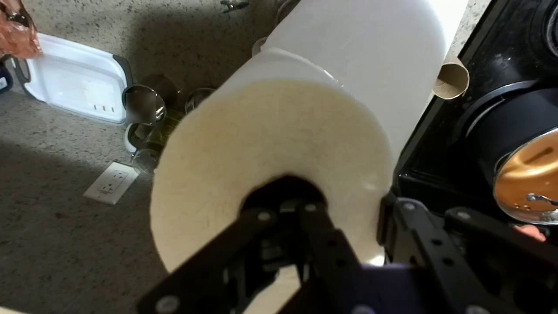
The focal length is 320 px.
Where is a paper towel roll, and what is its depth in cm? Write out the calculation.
Pixel: (276, 129)
Edges: (155, 178), (392, 167)
Size in pixels = √((392 - 155)² + (178 - 167)²) = 237 px
Physical size ≈ 9.9 cm
Depth = focal length × physical size / size in pixels = 320 × 9.9 / 237 = 13.4 cm
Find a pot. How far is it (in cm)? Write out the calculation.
Pixel: (512, 133)
Edges: (512, 98), (512, 216)
Size in pixels = 216 - 98 = 118 px
Physical size ≈ 22.3 cm
Depth = focal length × physical size / size in pixels = 320 × 22.3 / 118 = 60.5 cm
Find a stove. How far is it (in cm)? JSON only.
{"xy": [508, 56], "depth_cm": 58.0}
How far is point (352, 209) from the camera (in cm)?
14.2
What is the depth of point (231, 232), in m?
0.110
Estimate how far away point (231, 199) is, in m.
0.136
